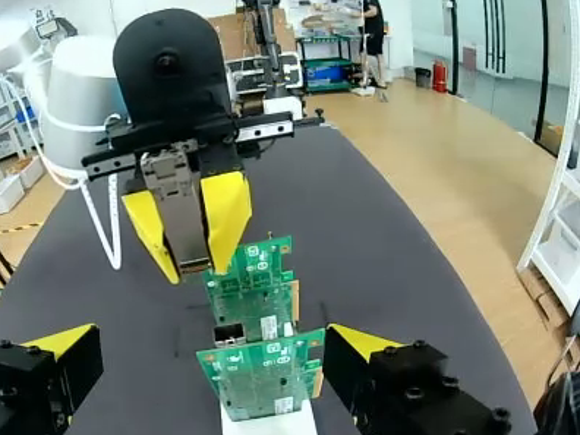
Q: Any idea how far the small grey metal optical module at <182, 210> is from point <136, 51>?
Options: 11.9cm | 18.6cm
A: 11.9cm
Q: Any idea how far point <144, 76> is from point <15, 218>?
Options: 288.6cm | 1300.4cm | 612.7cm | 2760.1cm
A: 288.6cm
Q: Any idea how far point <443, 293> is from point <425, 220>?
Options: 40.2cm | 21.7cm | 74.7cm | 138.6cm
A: 138.6cm
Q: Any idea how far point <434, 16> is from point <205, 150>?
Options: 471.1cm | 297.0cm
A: 471.1cm
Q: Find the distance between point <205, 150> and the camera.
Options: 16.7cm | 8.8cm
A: 16.7cm
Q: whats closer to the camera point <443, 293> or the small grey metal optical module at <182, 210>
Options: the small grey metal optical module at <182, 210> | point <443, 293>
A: the small grey metal optical module at <182, 210>
